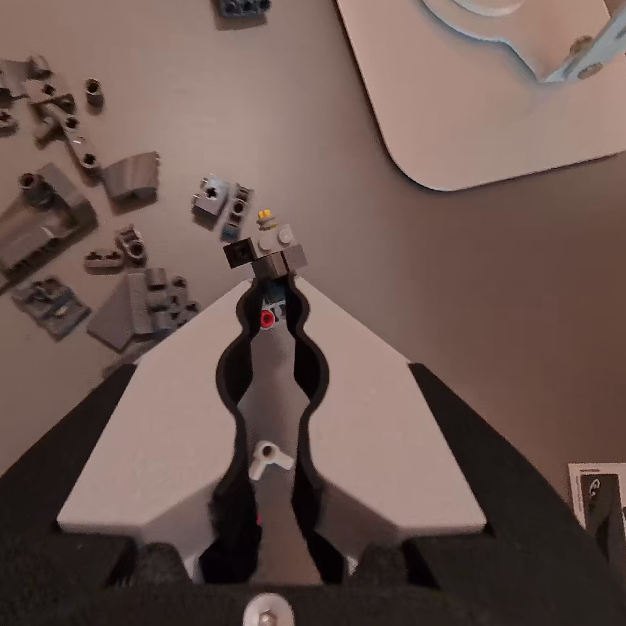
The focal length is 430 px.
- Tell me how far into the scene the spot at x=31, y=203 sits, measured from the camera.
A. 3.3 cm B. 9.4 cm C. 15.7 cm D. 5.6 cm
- C
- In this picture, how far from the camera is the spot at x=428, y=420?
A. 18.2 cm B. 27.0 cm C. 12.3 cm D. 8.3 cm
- D
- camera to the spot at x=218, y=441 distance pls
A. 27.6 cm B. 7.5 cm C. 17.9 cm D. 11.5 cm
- B
